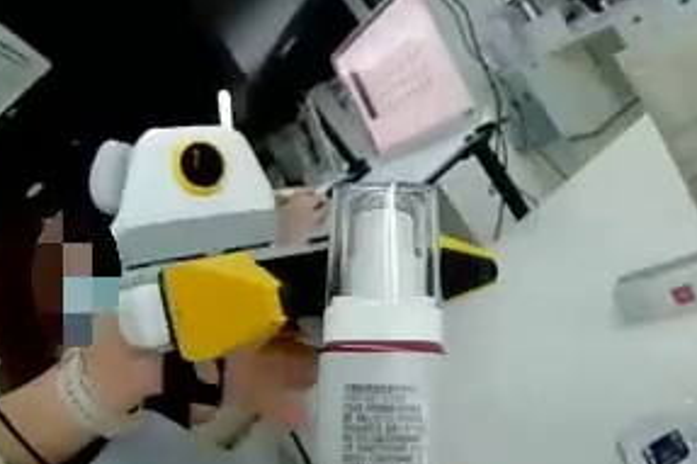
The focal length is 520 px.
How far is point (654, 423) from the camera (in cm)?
24.6
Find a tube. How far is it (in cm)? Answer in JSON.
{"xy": [382, 341], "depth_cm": 10.7}
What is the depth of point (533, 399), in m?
0.345
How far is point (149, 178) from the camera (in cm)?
21.1
